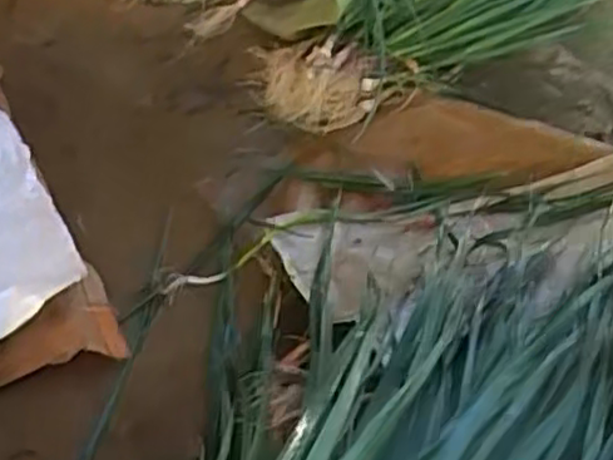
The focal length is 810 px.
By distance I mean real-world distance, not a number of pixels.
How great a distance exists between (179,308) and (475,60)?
471 mm

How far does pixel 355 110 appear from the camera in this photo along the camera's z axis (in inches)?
37.16

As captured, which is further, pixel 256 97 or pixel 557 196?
pixel 256 97

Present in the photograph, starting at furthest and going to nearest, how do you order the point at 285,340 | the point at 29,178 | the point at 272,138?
the point at 272,138 > the point at 29,178 > the point at 285,340

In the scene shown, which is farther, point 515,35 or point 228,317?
point 515,35

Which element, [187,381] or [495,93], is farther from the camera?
[495,93]

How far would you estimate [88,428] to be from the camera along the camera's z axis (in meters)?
0.706

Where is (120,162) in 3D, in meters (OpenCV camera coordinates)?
(-0.218, -0.080, 0.976)

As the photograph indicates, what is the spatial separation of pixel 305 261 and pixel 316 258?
13 millimetres

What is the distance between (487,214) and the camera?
852 millimetres

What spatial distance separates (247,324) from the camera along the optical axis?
77.7 cm

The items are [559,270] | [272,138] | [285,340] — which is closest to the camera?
[559,270]

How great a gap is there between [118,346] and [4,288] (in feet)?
0.357

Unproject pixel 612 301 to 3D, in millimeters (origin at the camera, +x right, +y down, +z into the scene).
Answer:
(224, 52, 579)

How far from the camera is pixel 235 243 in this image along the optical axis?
82.8cm

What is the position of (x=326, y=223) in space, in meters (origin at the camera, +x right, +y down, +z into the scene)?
(0.021, -0.006, 0.818)

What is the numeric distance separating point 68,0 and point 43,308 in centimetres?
56.8

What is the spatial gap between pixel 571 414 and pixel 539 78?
60.3 cm

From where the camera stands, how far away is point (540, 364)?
1.732ft

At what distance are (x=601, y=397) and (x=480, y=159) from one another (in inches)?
16.76

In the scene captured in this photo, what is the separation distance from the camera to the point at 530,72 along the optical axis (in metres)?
0.994

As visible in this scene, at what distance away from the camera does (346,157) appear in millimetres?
889

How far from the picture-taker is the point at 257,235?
2.669 ft
